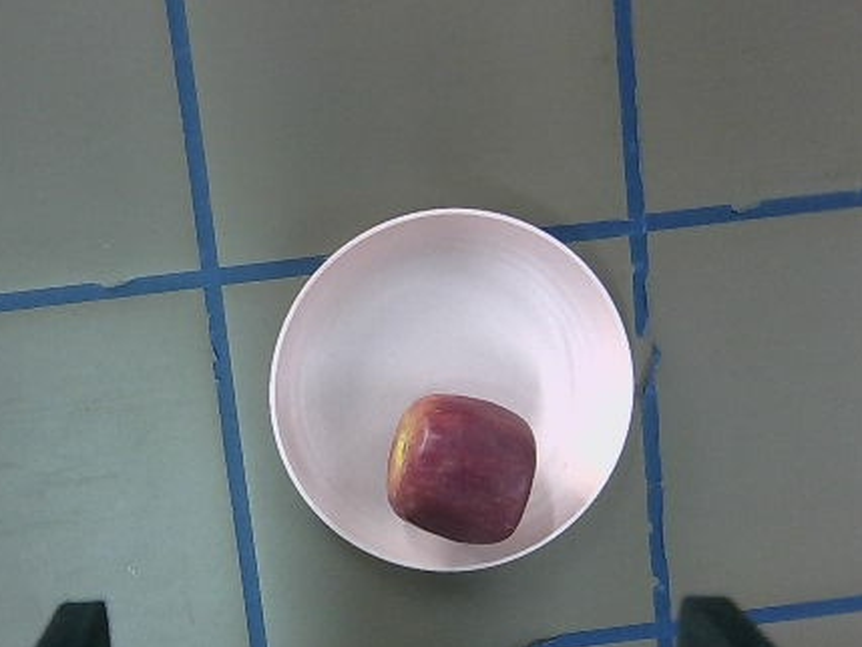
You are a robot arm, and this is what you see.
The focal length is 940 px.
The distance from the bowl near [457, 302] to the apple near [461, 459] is 4.0 inches.
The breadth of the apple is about 2.9 inches.
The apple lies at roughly 17.9 inches from the camera.
